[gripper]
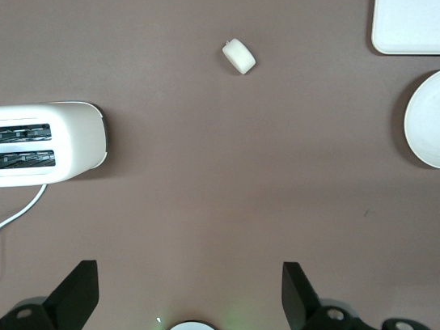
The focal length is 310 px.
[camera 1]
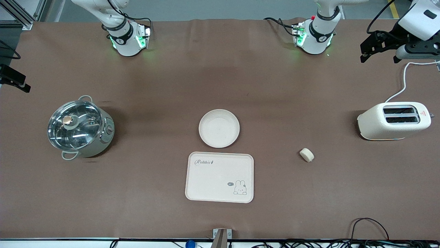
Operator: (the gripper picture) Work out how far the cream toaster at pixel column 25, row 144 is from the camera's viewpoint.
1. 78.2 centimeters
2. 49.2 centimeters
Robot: 2
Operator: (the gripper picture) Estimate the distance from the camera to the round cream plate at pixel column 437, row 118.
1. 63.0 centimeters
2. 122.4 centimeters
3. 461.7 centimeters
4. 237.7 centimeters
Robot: 1
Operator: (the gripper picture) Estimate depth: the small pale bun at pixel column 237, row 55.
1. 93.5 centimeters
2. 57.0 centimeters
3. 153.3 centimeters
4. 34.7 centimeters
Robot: 2
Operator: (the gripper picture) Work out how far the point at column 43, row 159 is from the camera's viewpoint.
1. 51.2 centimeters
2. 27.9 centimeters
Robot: 1
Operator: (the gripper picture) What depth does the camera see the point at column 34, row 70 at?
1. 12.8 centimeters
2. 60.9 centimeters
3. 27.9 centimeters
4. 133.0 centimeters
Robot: 2
